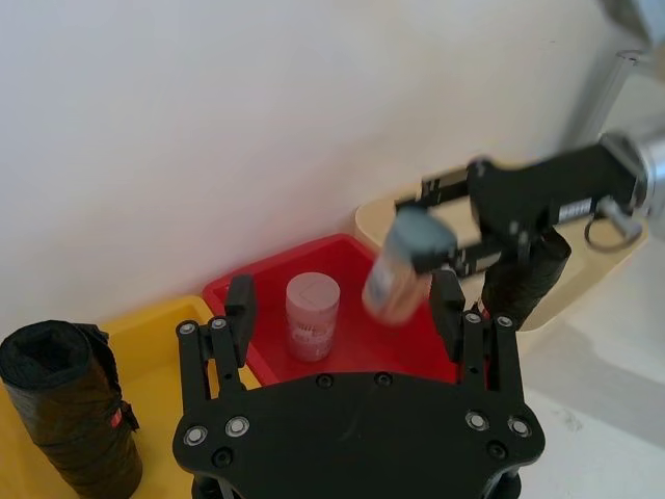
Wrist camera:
Which one is closer up, the spot at pixel (375, 216) or the grey-blue lid near (419, 231)?

Looks like the grey-blue lid near (419, 231).

Is the distance from the camera to the spot at pixel (276, 419) greater than the distance to the spot at pixel (582, 412)?

nope

What is the Euclidean distance between the grey-blue lid near (419, 231) and the spot at pixel (582, 412), in cm?

That's roughly 31.0 centimeters.

